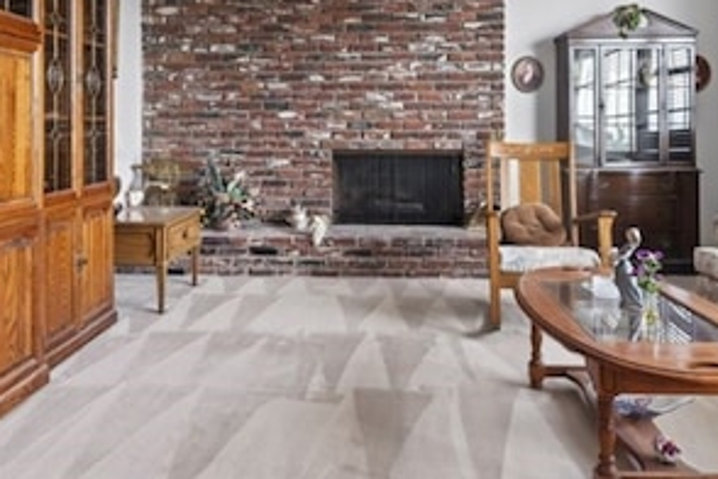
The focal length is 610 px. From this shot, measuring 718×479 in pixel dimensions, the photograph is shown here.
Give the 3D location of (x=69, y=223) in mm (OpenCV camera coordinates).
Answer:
(-1458, -105, 3126)

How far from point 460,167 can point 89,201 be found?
2.94m

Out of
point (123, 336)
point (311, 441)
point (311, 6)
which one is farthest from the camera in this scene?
point (311, 6)

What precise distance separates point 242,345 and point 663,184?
11.0 feet

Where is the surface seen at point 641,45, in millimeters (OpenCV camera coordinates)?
(2157, -1500, 4471)

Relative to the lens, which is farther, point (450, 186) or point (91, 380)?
point (450, 186)

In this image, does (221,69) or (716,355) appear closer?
(716,355)

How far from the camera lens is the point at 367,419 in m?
2.55

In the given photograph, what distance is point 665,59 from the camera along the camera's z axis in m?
4.49

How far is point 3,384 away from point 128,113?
112 inches

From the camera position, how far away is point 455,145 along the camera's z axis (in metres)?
5.02

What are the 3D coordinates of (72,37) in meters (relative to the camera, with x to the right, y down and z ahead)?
(-1.45, -1.03, 2.98)

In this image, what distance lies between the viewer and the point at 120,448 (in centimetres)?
234

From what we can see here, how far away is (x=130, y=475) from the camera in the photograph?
2.17 metres

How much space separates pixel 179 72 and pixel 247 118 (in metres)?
0.71

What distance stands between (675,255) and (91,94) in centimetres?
431

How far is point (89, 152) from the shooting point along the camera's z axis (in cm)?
332

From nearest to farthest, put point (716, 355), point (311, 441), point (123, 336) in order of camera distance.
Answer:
point (716, 355) < point (311, 441) < point (123, 336)

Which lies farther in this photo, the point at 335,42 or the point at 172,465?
the point at 335,42

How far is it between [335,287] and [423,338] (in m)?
1.23

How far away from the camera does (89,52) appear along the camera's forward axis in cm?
324

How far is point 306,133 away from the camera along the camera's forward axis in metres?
5.07

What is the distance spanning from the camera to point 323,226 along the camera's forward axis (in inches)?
191
